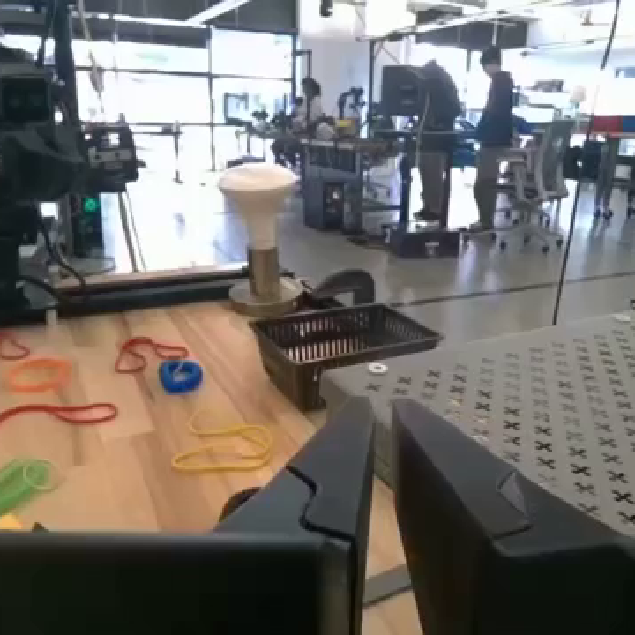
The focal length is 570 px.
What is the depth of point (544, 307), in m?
3.474
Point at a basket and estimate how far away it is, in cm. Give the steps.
Location: (318, 341)
Endpoints: (264, 368), (440, 340)
Span in pixels = √((440 - 264)² + (368 - 340)²) = 178 px
Actual span ≈ 16.8 cm
Distance from the camera = focal length · actual span / span in pixels = 570 · 16.8 / 178 = 53.8 cm
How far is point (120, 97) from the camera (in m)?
4.146
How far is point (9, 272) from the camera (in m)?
0.653
